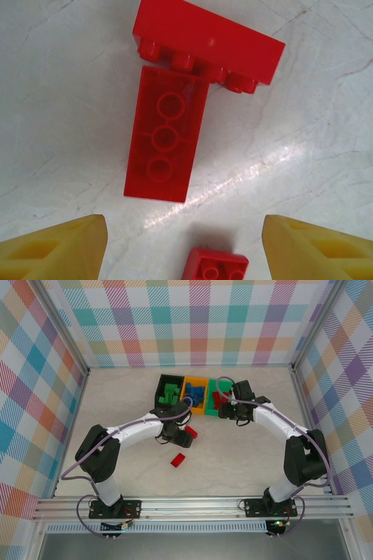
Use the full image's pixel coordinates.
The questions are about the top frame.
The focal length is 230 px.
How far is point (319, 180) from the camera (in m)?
0.152
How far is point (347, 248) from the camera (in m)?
0.067
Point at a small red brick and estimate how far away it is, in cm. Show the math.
Position in the image: (216, 265)
Edge pixels: (185, 264), (248, 264)
Span in pixels = 248 − 185 = 63 px
True span ≈ 3.9 cm
Distance = focal length × true span / span in pixels = 230 × 3.9 / 63 = 14.2 cm
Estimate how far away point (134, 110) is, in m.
0.127
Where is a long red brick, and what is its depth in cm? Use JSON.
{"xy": [166, 140], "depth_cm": 11.3}
